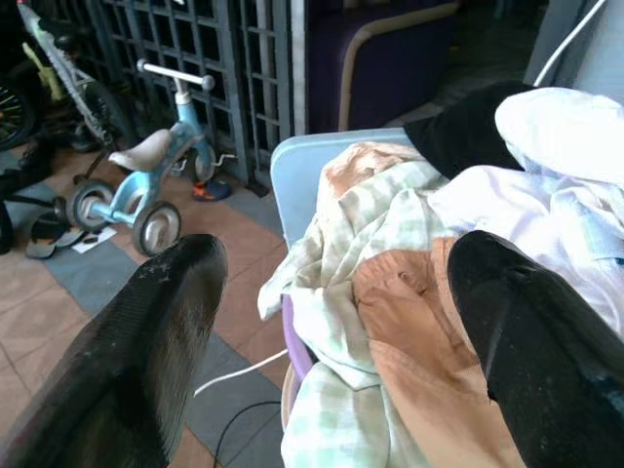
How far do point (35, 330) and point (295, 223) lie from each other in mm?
896

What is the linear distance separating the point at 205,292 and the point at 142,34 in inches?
65.45

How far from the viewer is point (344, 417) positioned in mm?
246

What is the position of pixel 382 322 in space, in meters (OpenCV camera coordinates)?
(0.050, 0.068, 0.303)

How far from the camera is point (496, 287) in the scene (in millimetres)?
78

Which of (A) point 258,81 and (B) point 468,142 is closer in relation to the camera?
(B) point 468,142

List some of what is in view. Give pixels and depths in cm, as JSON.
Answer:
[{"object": "peach garment", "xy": [418, 331], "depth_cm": 29.8}, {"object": "pale checked cloth", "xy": [361, 214], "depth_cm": 40.4}]

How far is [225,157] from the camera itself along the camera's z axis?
1443mm

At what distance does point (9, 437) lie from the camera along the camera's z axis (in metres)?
0.052

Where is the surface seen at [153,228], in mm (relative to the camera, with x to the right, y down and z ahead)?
(-466, -15, 1125)

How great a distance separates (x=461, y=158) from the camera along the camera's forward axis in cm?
40.5

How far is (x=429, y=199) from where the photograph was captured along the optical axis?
0.362m

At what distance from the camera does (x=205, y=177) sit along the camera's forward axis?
1402mm

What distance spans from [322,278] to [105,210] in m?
1.077

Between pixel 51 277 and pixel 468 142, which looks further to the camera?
pixel 51 277

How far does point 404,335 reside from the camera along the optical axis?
0.959 feet

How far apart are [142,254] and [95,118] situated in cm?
55.6

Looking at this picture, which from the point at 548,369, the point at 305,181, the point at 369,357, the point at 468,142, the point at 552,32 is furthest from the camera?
the point at 552,32
